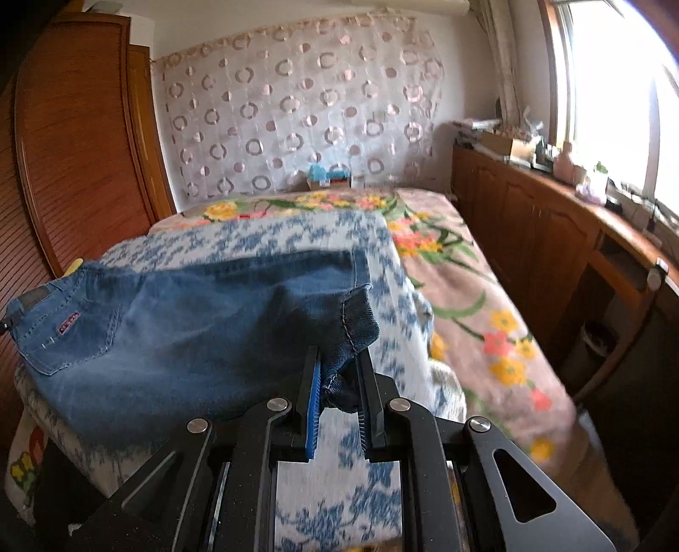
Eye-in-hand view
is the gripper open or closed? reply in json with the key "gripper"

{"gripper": "open"}

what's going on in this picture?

a black two-jaw gripper is at a piece of blue denim clothing laid out on a bed with floral bedding, in a bedroom with wooden furniture and a bright window.

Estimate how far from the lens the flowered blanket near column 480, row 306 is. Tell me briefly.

Estimated at 0.60 m.

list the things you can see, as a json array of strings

["denim clothing", "bed", "blue and white patterned sheet", "pink floral bedding", "wooden wardrobe", "wooden cabinets", "curtain with ring pattern", "window", "chair", "gripper"]

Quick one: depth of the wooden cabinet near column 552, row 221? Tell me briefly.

Somewhere near 0.89 m.

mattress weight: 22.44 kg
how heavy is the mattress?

the mattress weighs 22.44 kg.

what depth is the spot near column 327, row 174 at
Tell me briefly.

Close to 1.88 m.

